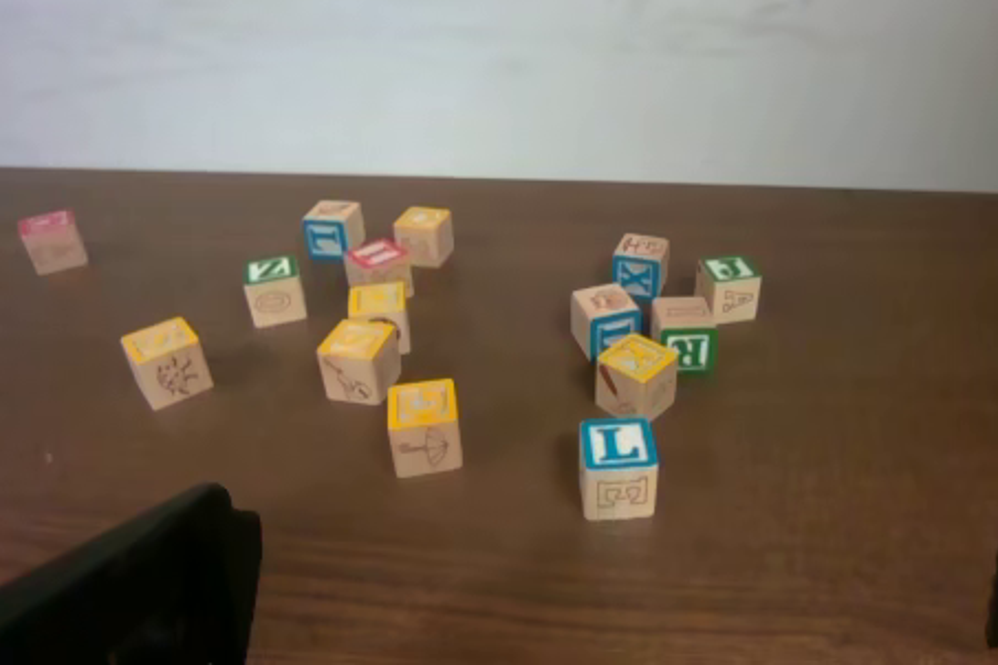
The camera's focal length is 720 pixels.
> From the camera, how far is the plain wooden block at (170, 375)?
As far as I can tell, the plain wooden block at (170, 375) is 370 millimeters from the camera.
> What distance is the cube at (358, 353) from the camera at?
The z-distance from the camera to the cube at (358, 353) is 364 millimeters.
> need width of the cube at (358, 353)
The true width of the cube at (358, 353) is 40 millimeters.
